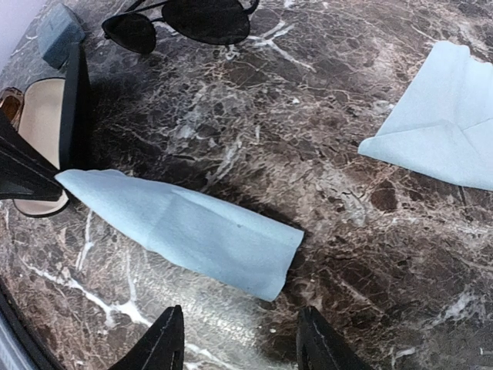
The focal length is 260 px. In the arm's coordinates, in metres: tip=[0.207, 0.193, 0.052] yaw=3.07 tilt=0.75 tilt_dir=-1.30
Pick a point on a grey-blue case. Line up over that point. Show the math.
Grey-blue case: at (58, 35)
Going straight down, the gripper lands at: (265, 299)
Error right in the image ≈ -0.254 m
Error up in the image ≈ 0.283 m
Image right, in the arm's axes = (cos(yaw), sin(yaw)) = (cos(3.07), sin(3.07)) = (-0.997, 0.072)
Image up, in the arm's axes = (-sin(yaw), cos(yaw)) = (-0.072, -0.997)
Move = error right * image right + error up * image up = -0.254 * (-0.997, 0.072) + 0.283 * (-0.072, -0.997) = (0.233, -0.300) m
New position = tip + move = (0.207, 0.193) + (0.233, -0.300) = (0.440, -0.107) m
Length of the move = sqrt(0.233^2 + (-0.300)^2) = 0.380 m
Lined up before moving (within 0.02 m)? 0.380 >= 0.02, so no
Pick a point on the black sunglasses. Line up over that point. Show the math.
Black sunglasses: at (189, 19)
Going straight down, the gripper lands at: (265, 299)
Error right in the image ≈ -0.041 m
Error up in the image ≈ 0.185 m
Image right, in the arm's axes = (cos(yaw), sin(yaw)) = (cos(3.07), sin(3.07)) = (-0.997, 0.072)
Image up, in the arm's axes = (-sin(yaw), cos(yaw)) = (-0.072, -0.997)
Move = error right * image right + error up * image up = -0.041 * (-0.997, 0.072) + 0.185 * (-0.072, -0.997) = (0.028, -0.187) m
New position = tip + move = (0.207, 0.193) + (0.028, -0.187) = (0.235, 0.006) m
Length of the move = sqrt(0.028^2 + (-0.187)^2) = 0.189 m
Lined up before moving (within 0.02 m)? 0.189 >= 0.02, so no
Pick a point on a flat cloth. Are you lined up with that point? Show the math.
Flat cloth: at (447, 116)
Going straight down, the gripper lands at: (265, 299)
Error right in the image ≈ 0.118 m
Error up in the image ≈ 0.098 m
Image right, in the arm's axes = (cos(yaw), sin(yaw)) = (cos(3.07), sin(3.07)) = (-0.997, 0.072)
Image up, in the arm's axes = (-sin(yaw), cos(yaw)) = (-0.072, -0.997)
Move = error right * image right + error up * image up = 0.118 * (-0.997, 0.072) + 0.098 * (-0.072, -0.997) = (-0.125, -0.089) m
New position = tip + move = (0.207, 0.193) + (-0.125, -0.089) = (0.082, 0.104) m
Length of the move = sqrt((-0.125)^2 + (-0.089)^2) = 0.153 m
Lined up (within 0.02 m)? 0.153 >= 0.02, so no
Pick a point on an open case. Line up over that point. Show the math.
Open case: at (42, 139)
Going straight down, the gripper lands at: (265, 299)
Error right in the image ≈ -0.203 m
Error up in the image ≈ 0.121 m
Image right, in the arm's axes = (cos(yaw), sin(yaw)) = (cos(3.07), sin(3.07)) = (-0.997, 0.072)
Image up, in the arm's axes = (-sin(yaw), cos(yaw)) = (-0.072, -0.997)
Move = error right * image right + error up * image up = -0.203 * (-0.997, 0.072) + 0.121 * (-0.072, -0.997) = (0.194, -0.135) m
New position = tip + move = (0.207, 0.193) + (0.194, -0.135) = (0.401, 0.058) m
Length of the move = sqrt(0.194^2 + (-0.135)^2) = 0.236 m
Lined up before moving (within 0.02 m)? 0.236 >= 0.02, so no
